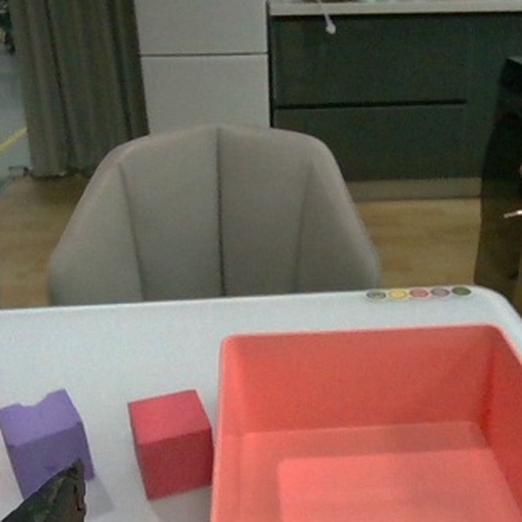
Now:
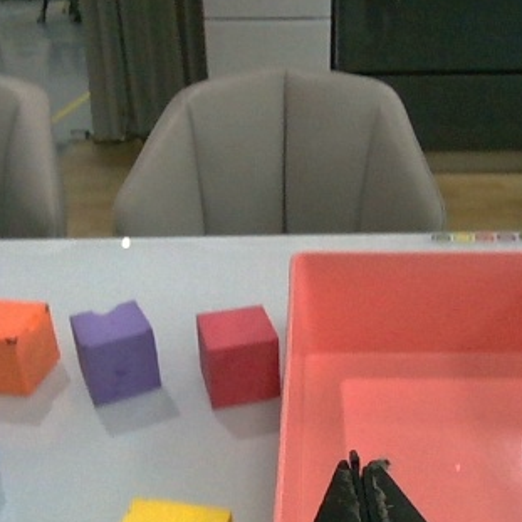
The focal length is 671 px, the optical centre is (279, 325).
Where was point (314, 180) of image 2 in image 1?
[250, 235]
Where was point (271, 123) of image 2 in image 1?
[204, 180]
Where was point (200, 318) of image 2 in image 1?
[132, 406]
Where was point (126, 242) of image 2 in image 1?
[60, 311]
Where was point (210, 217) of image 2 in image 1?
[147, 276]
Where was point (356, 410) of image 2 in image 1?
[293, 494]
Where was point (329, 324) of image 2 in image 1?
[264, 403]
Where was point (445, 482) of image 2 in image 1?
out of view
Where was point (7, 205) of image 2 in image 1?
out of view
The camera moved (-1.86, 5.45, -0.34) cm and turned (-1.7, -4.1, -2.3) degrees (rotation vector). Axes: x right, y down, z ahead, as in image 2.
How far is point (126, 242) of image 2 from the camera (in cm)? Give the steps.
Match in image 1: (60, 311)
Lens distortion: small
Corrected for the turn = (60, 311) rotated by (1.7, 4.1, 2.3) degrees = (113, 284)
Parallax in y = 284 - 242 = 42 px
Pixels from centre = 284 - 325 = -41 px
Depth = (focal length * move down - pixels from centre * move ahead) / parallax = (671 * 5.45 - (-41) * (-0.34)) / 42 = (3656.95 - 13.94) / 42 = 3643.01 / 42 = 86.7 cm
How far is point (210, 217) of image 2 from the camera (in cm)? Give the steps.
Match in image 1: (147, 276)
Lens distortion: small
Corrected for the turn = (147, 276) rotated by (1.7, 4.1, 2.3) degrees = (198, 252)
Parallax in y = 252 - 217 = 35 px
Pixels from centre = 252 - 325 = -73 px
Depth = (focal length * move down - pixels from centre * move ahead) / parallax = (671 * 5.45 - (-73) * (-0.34)) / 35 = (3656.95 - 24.82) / 35 = 3632.13 / 35 = 103.8 cm
